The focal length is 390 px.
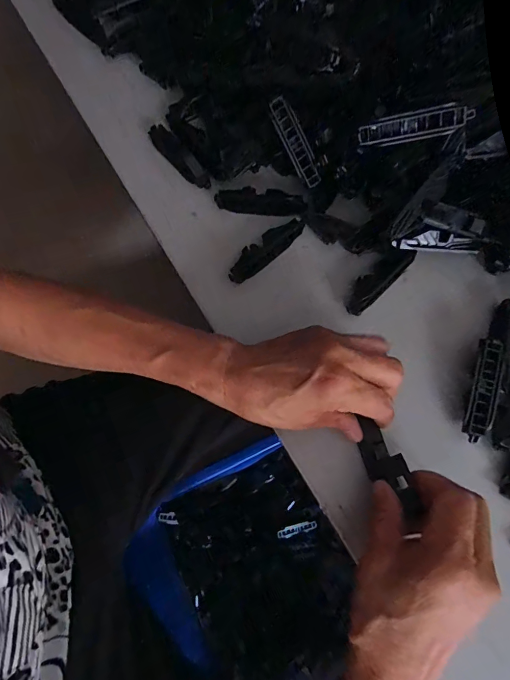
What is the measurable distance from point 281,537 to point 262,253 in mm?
571

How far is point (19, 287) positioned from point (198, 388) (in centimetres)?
15.3

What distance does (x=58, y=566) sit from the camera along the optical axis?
0.35m

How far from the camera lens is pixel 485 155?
1.024 feet

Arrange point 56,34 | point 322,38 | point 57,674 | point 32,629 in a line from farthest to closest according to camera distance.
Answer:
point 56,34 > point 322,38 > point 57,674 > point 32,629

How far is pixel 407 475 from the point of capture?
271 mm

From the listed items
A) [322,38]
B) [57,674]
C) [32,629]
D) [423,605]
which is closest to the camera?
[423,605]

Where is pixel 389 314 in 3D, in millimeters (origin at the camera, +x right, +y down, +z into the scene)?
(116, -22, 341)

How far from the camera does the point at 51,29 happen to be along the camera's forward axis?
426 millimetres

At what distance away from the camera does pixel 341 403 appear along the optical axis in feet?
0.81

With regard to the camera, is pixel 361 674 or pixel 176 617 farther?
pixel 176 617

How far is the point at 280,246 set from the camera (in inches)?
13.45

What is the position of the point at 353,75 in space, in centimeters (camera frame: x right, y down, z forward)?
(8.2, -22.0, 32.6)

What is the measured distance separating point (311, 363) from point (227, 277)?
125mm

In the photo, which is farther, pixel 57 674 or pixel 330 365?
pixel 57 674

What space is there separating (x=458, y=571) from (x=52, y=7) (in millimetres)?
613

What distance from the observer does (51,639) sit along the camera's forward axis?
0.30m

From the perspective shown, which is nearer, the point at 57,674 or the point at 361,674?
the point at 361,674

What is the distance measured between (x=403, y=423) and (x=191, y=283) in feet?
0.70

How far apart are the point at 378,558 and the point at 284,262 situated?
0.774 feet

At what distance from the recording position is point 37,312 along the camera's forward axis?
0.28m

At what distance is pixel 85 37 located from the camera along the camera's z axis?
417 mm

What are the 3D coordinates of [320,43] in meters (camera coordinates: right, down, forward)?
(0.055, -0.247, 0.328)
